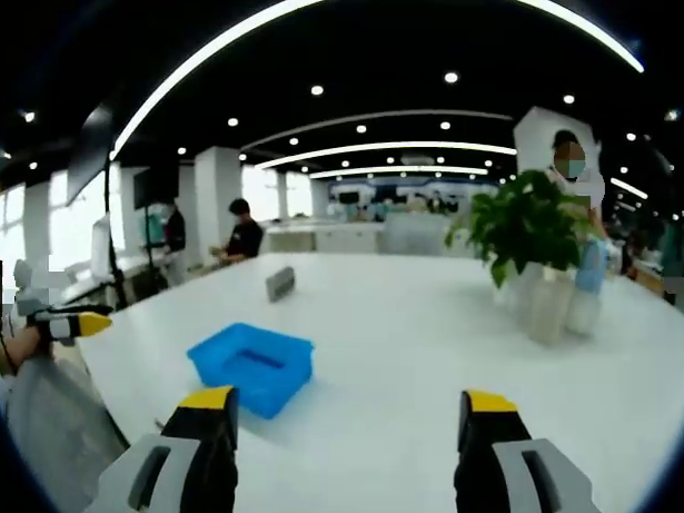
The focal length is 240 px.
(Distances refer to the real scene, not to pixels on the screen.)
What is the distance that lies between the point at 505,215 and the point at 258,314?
60.6 centimetres

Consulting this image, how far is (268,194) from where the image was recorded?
5.96m

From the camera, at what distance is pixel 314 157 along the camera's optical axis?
5.69 meters

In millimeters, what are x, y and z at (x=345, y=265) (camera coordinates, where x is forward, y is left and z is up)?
(1001, -14, -38)

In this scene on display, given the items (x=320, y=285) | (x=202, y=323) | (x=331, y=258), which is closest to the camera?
(x=202, y=323)

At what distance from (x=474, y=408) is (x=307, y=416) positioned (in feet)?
0.68

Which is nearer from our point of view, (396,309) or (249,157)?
(396,309)

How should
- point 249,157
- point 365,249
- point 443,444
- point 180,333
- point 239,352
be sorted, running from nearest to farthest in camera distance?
point 443,444 → point 239,352 → point 180,333 → point 365,249 → point 249,157

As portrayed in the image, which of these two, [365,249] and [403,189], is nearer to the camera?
[365,249]

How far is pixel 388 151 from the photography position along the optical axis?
510.5 cm

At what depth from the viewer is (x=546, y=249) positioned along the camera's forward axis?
33.6cm

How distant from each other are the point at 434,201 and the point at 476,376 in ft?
17.09

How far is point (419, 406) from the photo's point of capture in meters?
0.24

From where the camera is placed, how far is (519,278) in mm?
418

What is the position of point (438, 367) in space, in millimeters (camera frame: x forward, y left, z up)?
(311, -149, -168)

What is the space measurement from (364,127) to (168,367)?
4501mm

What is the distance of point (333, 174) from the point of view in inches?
225.23

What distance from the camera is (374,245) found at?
2.75 meters

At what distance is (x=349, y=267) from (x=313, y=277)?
0.18 metres

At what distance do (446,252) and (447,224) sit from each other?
0.20 m

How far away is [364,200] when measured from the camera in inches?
221.36

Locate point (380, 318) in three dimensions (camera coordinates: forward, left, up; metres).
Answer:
(0.494, -0.084, -0.134)

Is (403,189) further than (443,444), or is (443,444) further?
(403,189)
